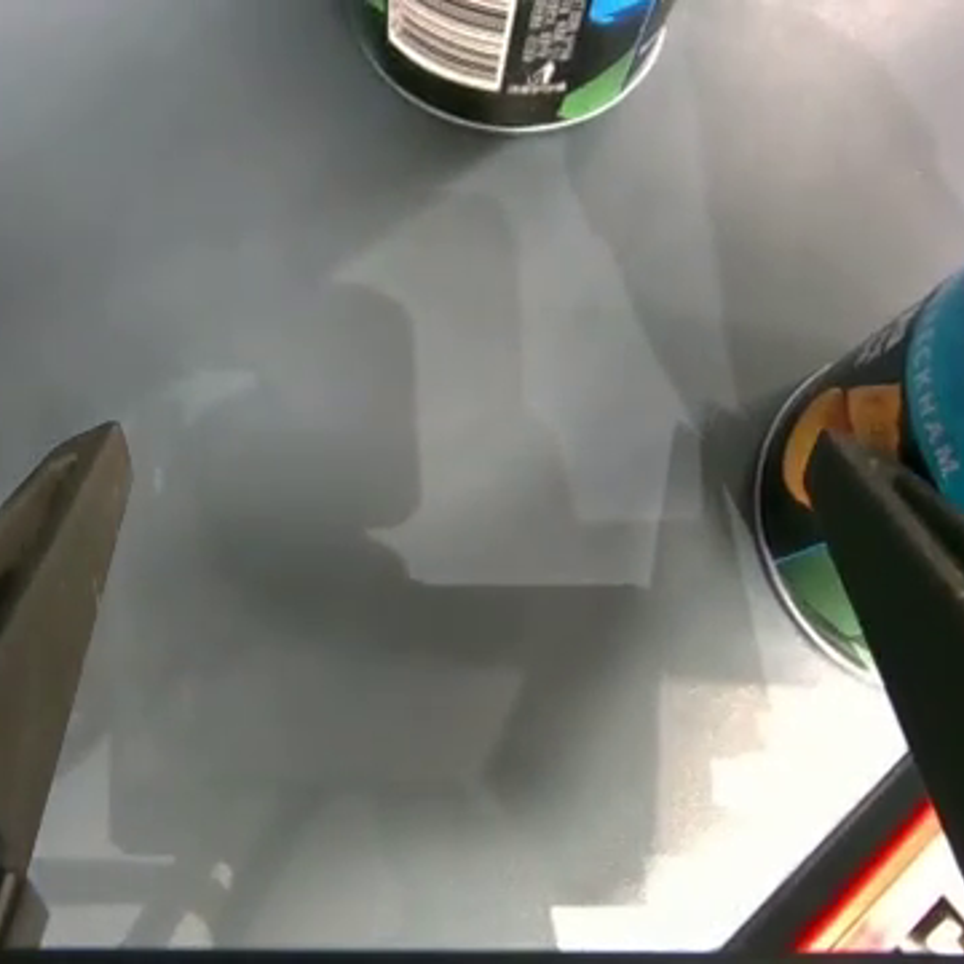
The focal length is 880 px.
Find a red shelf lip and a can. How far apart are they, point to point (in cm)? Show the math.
Red shelf lip: at (834, 919), depth ≈ 14.5 cm
Can: at (507, 65), depth ≈ 16.0 cm
Difference across the image ≈ 15.8 cm
Depth difference = 16.0 - 14.5 = 1.5 cm
Total distance = √(difference across the image² + depth difference²) = √(15.8² + 1.5²) = 15.9 cm
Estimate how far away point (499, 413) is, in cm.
16.7
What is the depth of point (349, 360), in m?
0.170
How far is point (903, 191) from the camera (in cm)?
17.9
